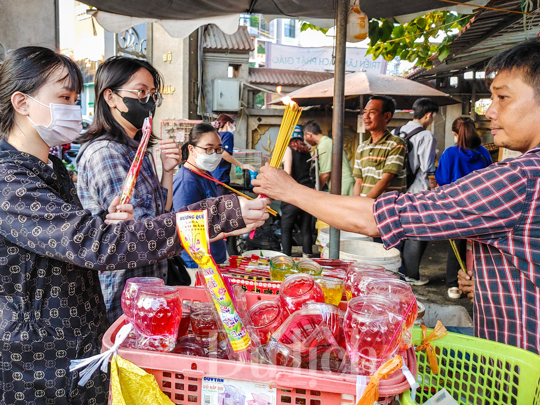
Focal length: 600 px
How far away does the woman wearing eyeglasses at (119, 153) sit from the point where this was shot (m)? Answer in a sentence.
The scene depth at the woman wearing eyeglasses at (119, 153) is 1.62 metres.
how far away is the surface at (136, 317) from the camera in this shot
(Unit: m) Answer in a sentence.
The range from the camera to the surface at (136, 317) is 1.09 metres.
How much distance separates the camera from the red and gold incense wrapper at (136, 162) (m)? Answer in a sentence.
From the viewpoint of this photo, the red and gold incense wrapper at (136, 162) is 1.41 metres away.
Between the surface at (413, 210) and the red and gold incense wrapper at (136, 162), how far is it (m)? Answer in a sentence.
The actual distance between the red and gold incense wrapper at (136, 162) and the surface at (413, 210) is close to 0.65 metres.
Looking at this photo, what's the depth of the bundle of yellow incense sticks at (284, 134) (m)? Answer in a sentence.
Along the camera's viewing axis, the bundle of yellow incense sticks at (284, 134) is 1.39 metres out.
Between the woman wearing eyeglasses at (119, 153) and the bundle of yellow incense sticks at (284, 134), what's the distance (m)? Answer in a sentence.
In the real scene, the woman wearing eyeglasses at (119, 153) and the bundle of yellow incense sticks at (284, 134) are separated by 0.50 metres, point to point.
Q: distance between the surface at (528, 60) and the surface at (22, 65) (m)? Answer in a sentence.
The distance of the surface at (528, 60) from the surface at (22, 65) is about 1.09 metres.
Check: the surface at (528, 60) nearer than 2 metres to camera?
Yes
